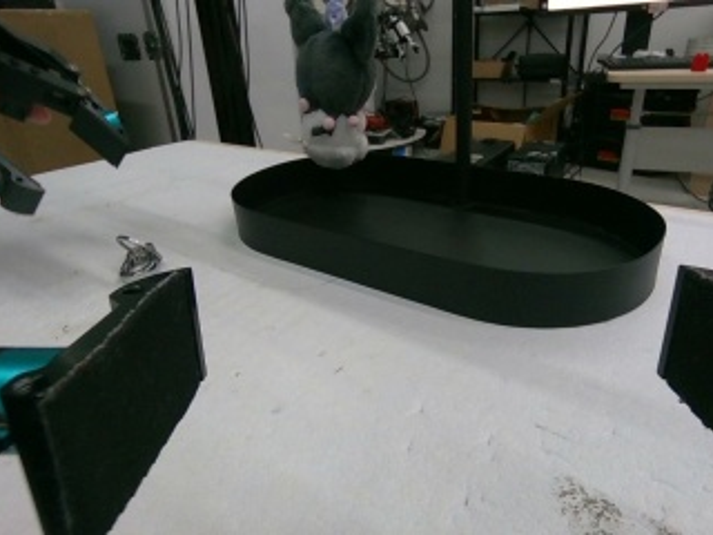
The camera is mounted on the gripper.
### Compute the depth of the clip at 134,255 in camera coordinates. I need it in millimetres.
318 millimetres

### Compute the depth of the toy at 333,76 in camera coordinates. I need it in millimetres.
349 millimetres

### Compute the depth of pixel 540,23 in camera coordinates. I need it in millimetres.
2705 millimetres

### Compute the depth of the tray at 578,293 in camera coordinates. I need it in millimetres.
214 millimetres

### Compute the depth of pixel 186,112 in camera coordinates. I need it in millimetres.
1362 millimetres

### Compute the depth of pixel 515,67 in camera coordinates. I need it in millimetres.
2688 millimetres

